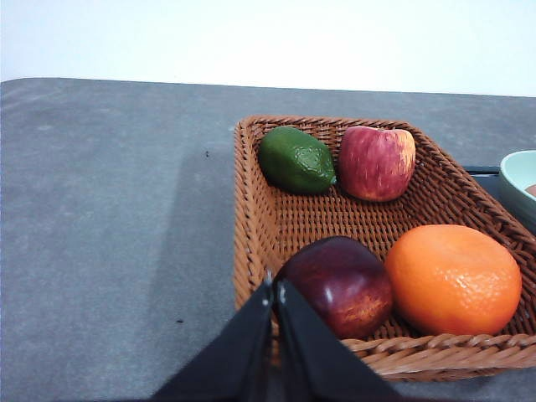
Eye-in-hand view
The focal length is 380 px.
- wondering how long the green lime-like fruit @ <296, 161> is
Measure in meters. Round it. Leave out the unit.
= 0.08
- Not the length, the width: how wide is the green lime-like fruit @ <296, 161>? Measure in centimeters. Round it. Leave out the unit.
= 6
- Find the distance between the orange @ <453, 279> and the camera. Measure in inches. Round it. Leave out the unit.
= 8
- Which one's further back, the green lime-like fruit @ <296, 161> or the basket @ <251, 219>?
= green lime-like fruit
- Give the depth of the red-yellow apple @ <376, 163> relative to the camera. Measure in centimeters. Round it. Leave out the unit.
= 33
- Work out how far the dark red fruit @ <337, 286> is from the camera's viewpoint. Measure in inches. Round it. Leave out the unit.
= 8
